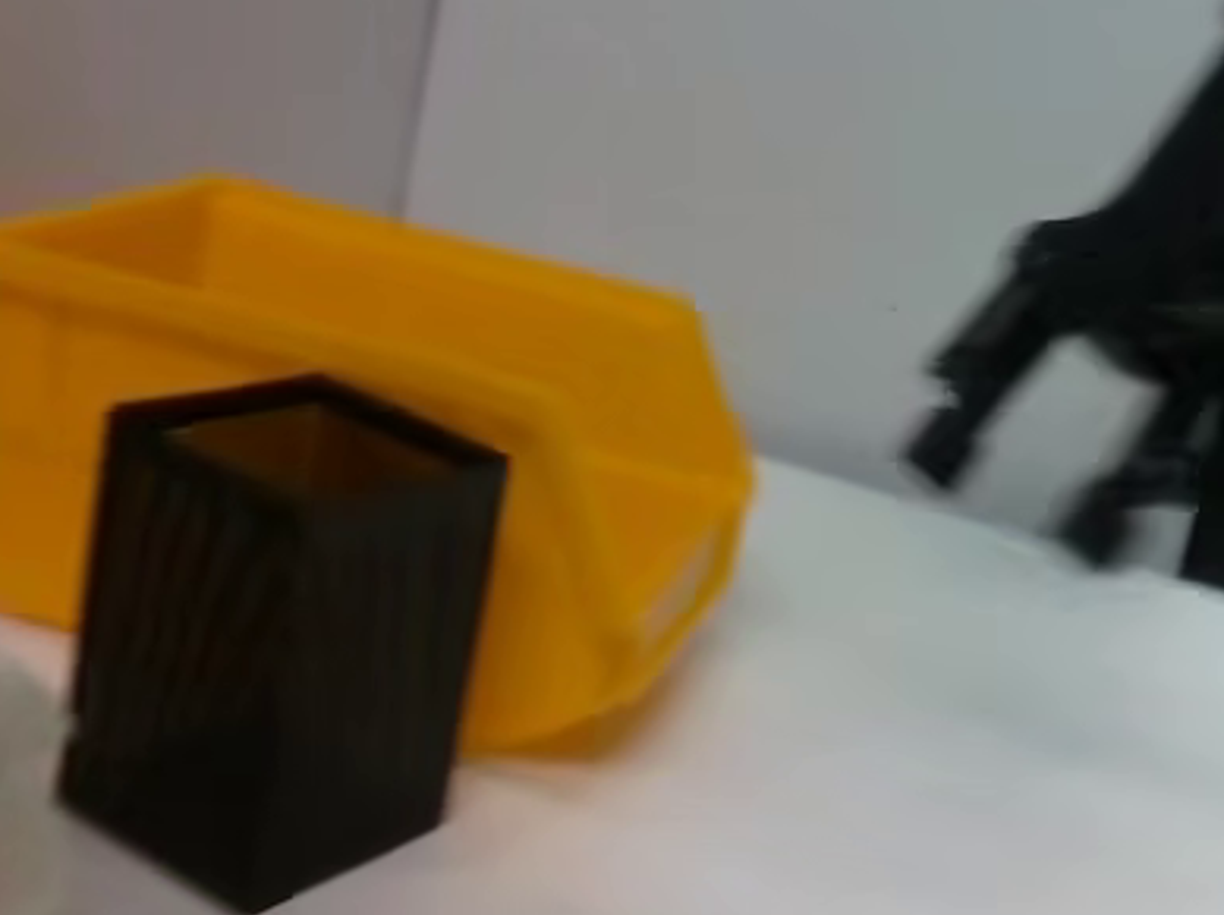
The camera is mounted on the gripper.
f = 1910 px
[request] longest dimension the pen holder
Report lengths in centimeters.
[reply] 14.0 cm.
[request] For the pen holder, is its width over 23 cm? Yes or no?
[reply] No.
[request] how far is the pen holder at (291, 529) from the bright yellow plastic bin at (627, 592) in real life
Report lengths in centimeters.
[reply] 12.4 cm.
